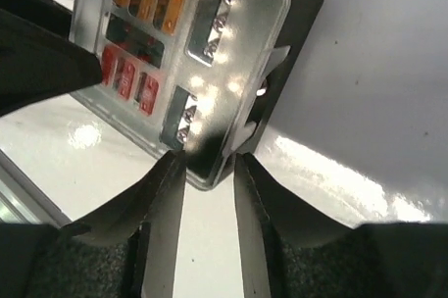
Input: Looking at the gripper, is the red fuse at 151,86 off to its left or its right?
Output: left
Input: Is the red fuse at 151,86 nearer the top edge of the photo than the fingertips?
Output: yes
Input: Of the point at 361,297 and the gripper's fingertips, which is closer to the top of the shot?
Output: the gripper's fingertips
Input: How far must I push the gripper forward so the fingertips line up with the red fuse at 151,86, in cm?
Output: 2.1 cm
